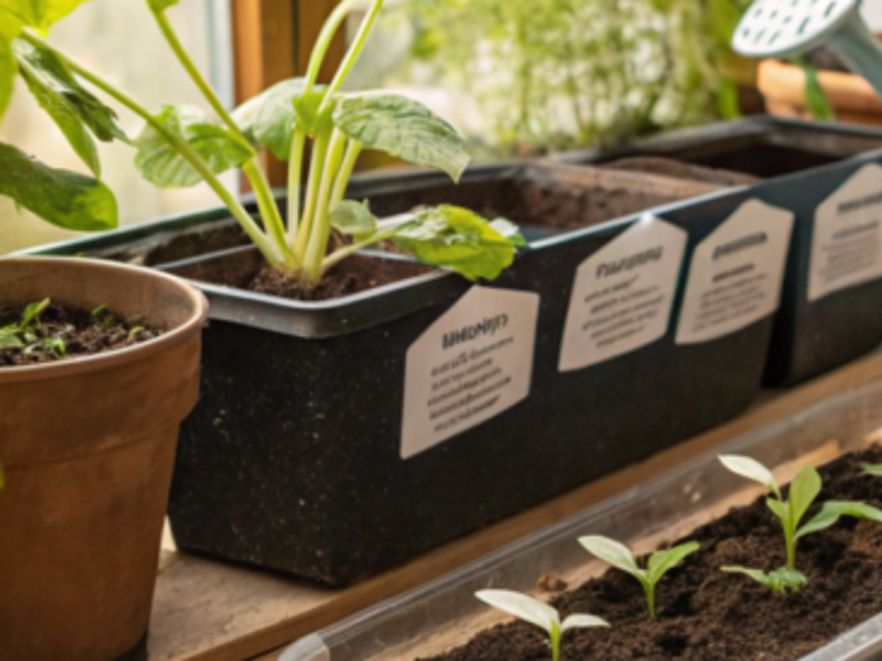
The segment joining the tray of seedlings seen at [690, 635] and the black nursery pot seen at [462, 364] has a length of 5.8in.
